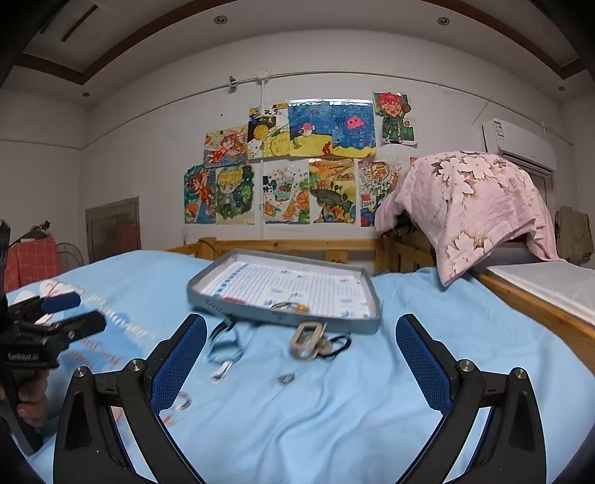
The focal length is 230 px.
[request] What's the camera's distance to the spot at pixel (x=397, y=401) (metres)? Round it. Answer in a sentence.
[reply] From the viewpoint of this photo, the spot at pixel (x=397, y=401) is 0.17 metres away.
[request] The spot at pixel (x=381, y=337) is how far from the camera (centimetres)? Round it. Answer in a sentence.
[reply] From where the picture was taken, the spot at pixel (x=381, y=337) is about 33 centimetres away.
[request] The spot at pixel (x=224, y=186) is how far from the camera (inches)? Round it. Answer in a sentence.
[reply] From where the picture was taken, the spot at pixel (x=224, y=186) is about 51 inches away.
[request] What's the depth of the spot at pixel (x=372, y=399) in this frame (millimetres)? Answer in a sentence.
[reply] The camera sees the spot at pixel (x=372, y=399) at a depth of 193 millimetres.
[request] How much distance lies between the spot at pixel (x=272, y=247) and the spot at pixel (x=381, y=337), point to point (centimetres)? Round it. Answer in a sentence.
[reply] The vector from the spot at pixel (x=272, y=247) to the spot at pixel (x=381, y=337) has a length of 99 centimetres.
